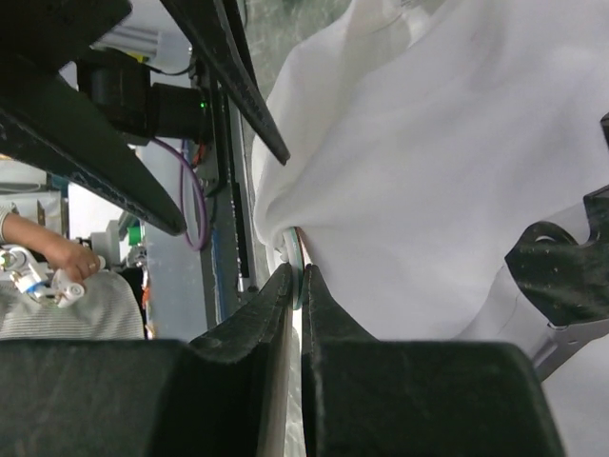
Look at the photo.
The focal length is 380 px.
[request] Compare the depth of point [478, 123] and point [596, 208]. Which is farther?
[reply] Point [478, 123].
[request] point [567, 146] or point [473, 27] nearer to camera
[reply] Point [567, 146].
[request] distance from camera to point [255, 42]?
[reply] Around 366 millimetres.
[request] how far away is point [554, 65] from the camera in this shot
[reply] Around 138 millimetres.
